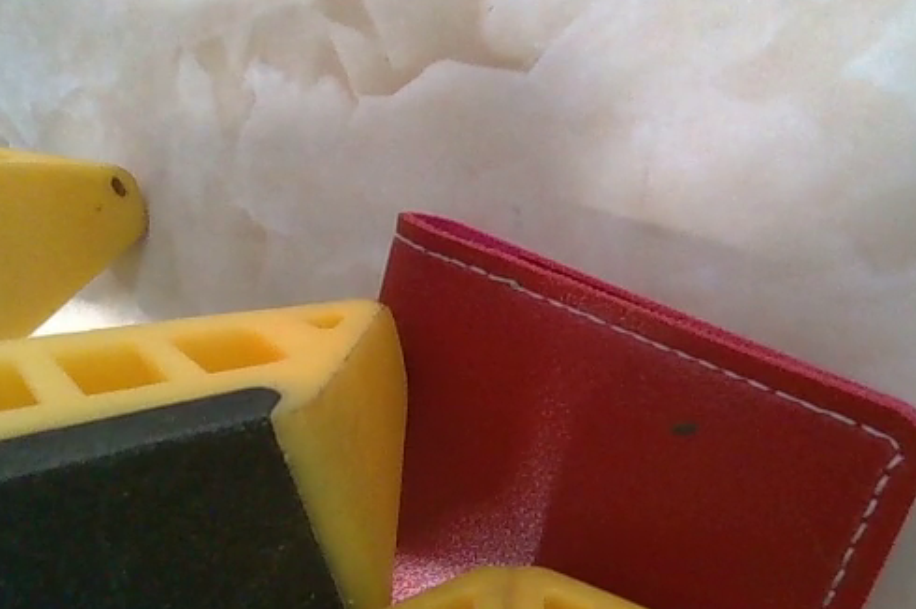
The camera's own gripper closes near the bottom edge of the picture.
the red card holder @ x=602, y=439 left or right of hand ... right
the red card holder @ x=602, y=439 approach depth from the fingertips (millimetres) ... 8
